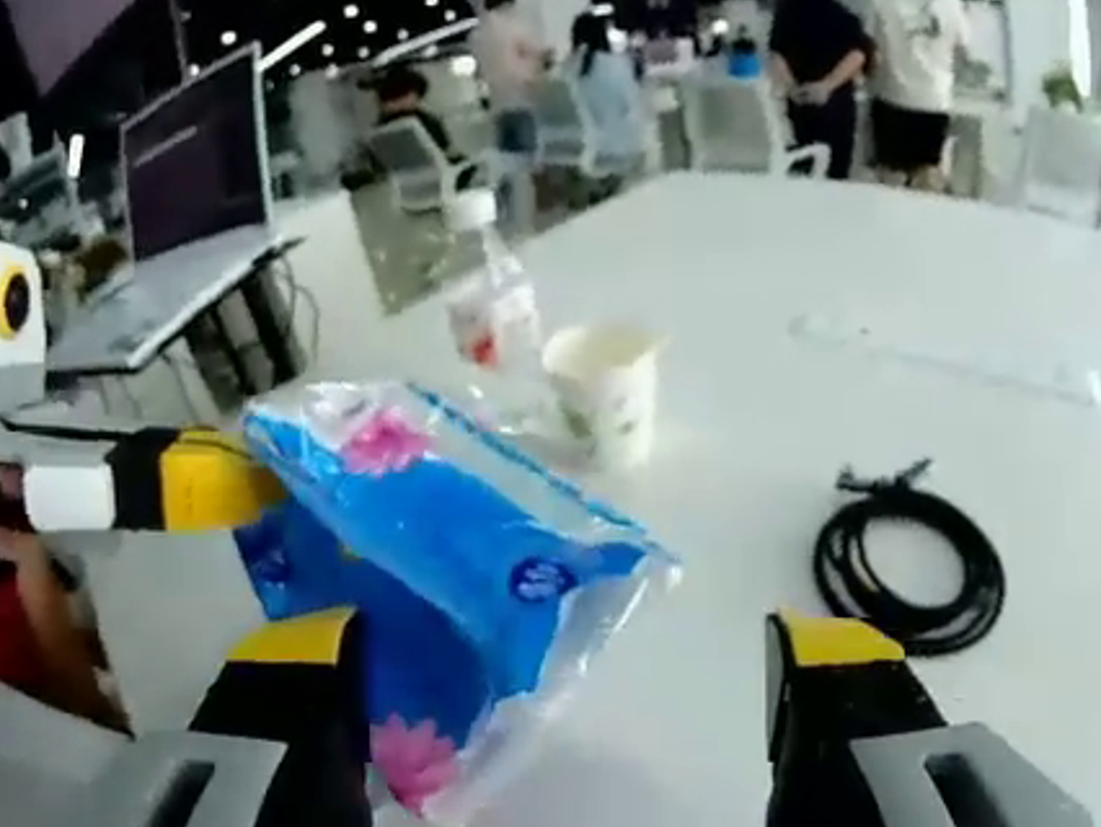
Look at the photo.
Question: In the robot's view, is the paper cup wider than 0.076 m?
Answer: no

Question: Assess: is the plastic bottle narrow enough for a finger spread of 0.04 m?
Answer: no

